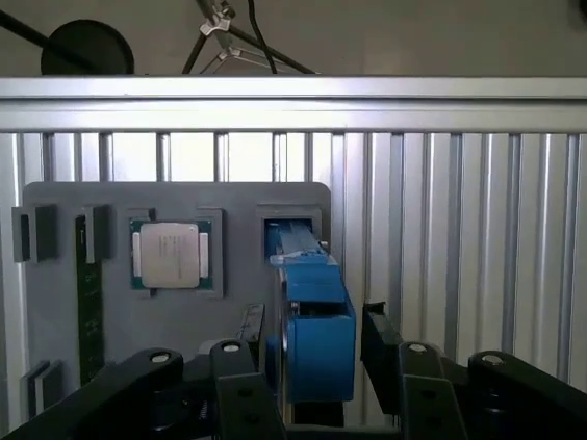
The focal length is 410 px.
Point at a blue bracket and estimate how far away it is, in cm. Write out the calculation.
Pixel: (320, 320)
Endpoints: (285, 314), (351, 305)
Span in pixels = √((351 − 285)² + (314 − 305)²) = 67 px
Physical span ≈ 2.1 cm
Depth = focal length × physical span / span in pixels = 410 × 2.1 / 67 = 12.9 cm
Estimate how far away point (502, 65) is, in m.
1.082
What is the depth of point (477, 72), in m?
1.083
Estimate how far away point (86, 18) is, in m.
1.090
